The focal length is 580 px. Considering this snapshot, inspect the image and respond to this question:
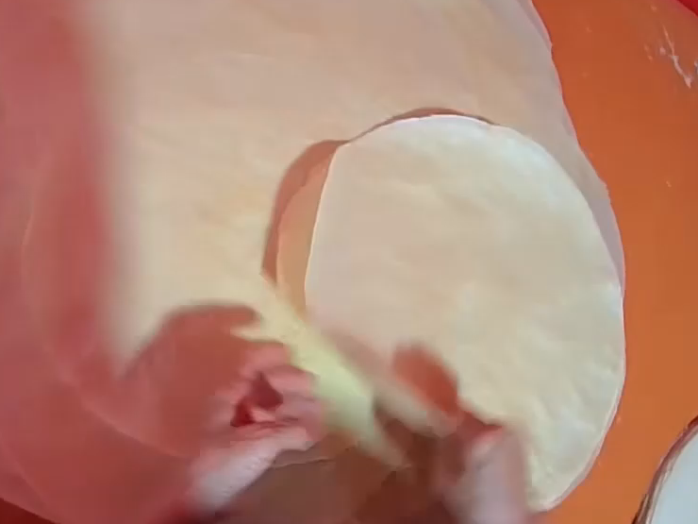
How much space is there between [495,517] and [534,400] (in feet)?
0.633

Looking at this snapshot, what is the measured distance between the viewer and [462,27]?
0.657 m

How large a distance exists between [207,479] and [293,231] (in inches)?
9.02

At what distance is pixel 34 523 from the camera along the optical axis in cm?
33.9

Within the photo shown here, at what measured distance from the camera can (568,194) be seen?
1.932 feet

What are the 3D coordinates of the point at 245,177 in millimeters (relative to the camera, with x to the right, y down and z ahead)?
(-91, -75, 505)

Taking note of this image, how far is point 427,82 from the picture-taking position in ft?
2.013

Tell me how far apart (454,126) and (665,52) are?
55.9 cm

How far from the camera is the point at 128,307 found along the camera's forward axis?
1.416 ft

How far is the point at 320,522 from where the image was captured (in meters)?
0.427

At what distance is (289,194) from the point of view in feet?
1.642

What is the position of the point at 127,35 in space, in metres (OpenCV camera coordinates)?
(-0.210, -0.221, 0.502)

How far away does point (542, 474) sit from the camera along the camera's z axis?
49.9 cm

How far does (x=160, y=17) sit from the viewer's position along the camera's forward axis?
0.522m

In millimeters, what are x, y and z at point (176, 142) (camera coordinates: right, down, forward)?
(-152, -107, 491)
